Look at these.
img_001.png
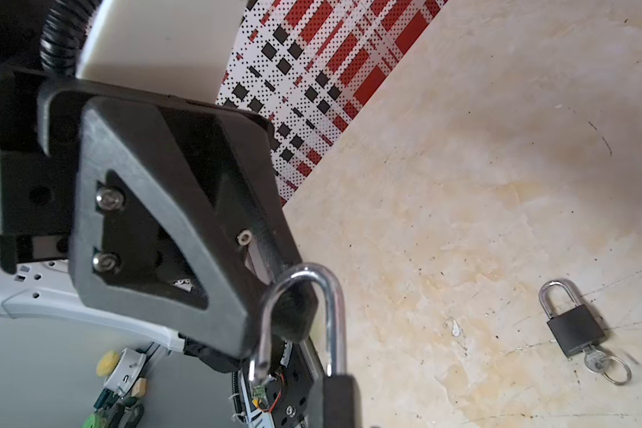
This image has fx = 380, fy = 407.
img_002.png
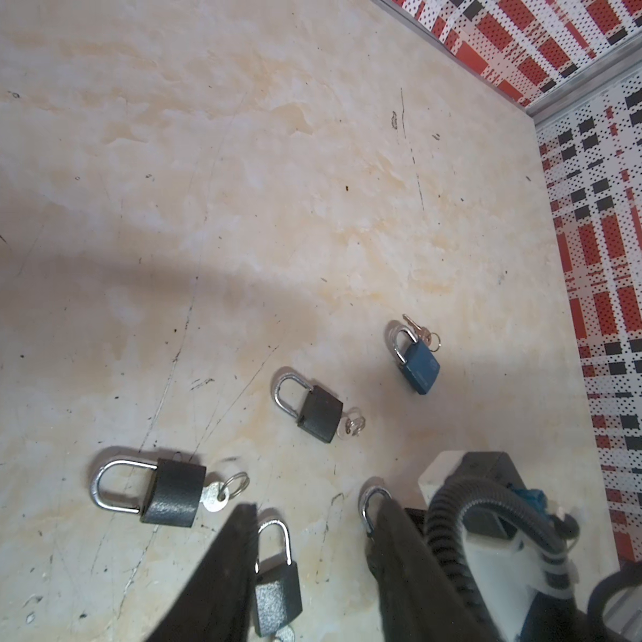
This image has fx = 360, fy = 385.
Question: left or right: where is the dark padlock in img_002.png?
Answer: left

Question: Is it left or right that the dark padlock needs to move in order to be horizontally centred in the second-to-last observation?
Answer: left

